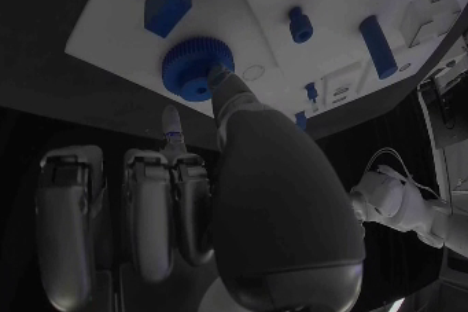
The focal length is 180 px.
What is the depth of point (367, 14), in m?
0.100
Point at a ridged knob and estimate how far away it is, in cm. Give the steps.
Position in the image: (198, 63)
Opposite edges: (174, 93), (217, 40)
Span in the image = sqrt((217 - 174)**2 + (93 - 40)**2) = 68 px
Actual span ~ 5.1 cm
Depth = focal length * actual span / span in the image = 180 * 5.1 / 68 = 13.5 cm
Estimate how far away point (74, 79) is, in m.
0.138
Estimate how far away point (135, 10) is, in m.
0.096
